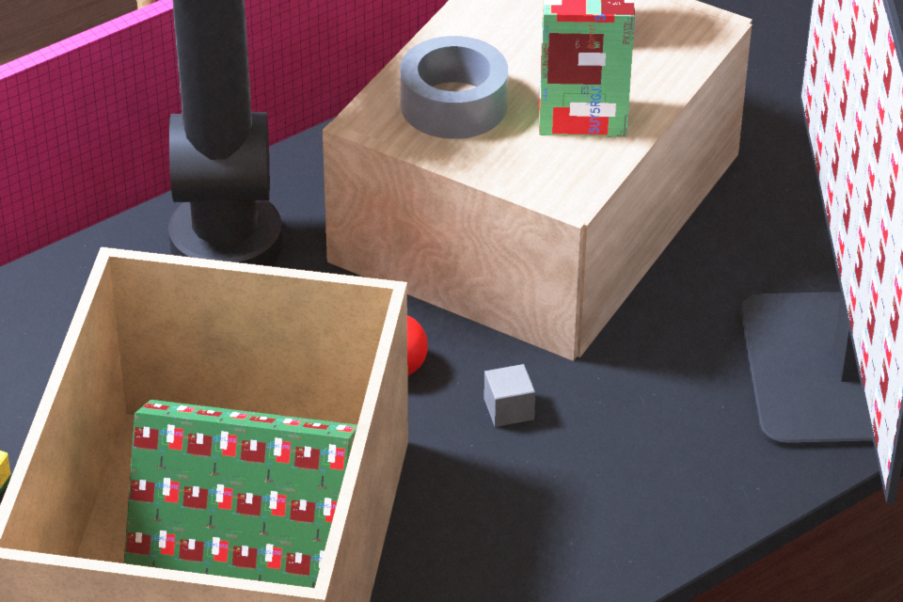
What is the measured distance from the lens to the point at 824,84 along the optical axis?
8.923ft

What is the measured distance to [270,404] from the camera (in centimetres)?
264.3

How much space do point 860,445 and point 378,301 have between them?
0.524 metres

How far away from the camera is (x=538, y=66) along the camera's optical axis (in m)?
2.814

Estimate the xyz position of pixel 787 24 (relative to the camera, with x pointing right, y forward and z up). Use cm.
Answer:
(40.5, 317.4, 33.2)

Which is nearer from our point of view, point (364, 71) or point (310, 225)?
point (310, 225)

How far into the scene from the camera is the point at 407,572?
99.89 inches

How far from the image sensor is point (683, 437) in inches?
105.13

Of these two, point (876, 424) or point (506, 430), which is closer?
point (876, 424)

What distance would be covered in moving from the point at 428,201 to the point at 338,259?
174 millimetres

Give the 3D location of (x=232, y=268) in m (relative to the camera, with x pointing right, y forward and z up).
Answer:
(-0.209, 2.526, 0.031)

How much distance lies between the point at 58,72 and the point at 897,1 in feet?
3.417

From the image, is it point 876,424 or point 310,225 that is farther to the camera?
point 310,225

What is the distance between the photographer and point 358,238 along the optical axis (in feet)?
9.216

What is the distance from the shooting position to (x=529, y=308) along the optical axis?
273.6 centimetres

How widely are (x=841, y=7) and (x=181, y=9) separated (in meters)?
0.654

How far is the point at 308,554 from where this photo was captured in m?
2.462
